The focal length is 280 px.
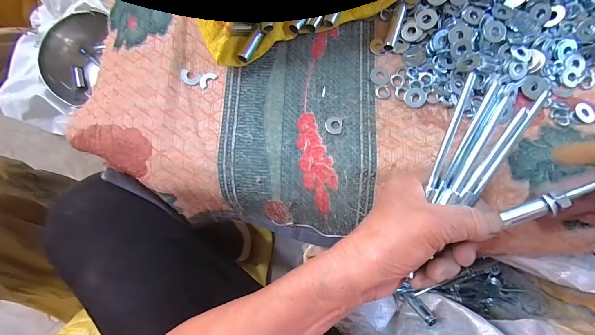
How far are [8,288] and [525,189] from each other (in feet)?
1.978

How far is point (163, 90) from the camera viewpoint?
261 mm

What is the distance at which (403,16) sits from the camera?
0.269 metres

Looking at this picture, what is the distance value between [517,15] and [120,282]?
43.1 cm

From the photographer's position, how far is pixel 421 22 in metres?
0.263

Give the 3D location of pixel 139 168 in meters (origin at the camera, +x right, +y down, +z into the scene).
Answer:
(-0.144, 0.001, 0.259)

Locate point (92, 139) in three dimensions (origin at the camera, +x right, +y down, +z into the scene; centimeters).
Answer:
(-19.4, -2.7, 26.8)

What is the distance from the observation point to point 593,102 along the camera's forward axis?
0.840 feet

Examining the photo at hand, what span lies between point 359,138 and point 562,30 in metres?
0.210

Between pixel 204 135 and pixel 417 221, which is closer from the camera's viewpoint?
pixel 417 221

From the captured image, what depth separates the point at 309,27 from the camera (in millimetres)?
268

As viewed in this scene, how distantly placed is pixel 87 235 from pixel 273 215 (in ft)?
0.525

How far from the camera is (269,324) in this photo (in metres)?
0.197

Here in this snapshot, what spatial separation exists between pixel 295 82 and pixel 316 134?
2.17 inches

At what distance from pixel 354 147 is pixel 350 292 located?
0.120 meters

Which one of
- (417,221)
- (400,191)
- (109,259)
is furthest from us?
(109,259)

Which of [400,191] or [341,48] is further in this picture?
[341,48]

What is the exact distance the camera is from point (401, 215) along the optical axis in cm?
19.2

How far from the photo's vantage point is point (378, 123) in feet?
0.850

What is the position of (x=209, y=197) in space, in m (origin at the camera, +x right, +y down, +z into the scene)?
(-0.085, 0.029, 0.274)

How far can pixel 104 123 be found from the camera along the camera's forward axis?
0.873 feet

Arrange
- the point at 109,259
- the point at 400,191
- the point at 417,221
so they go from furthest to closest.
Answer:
1. the point at 109,259
2. the point at 400,191
3. the point at 417,221
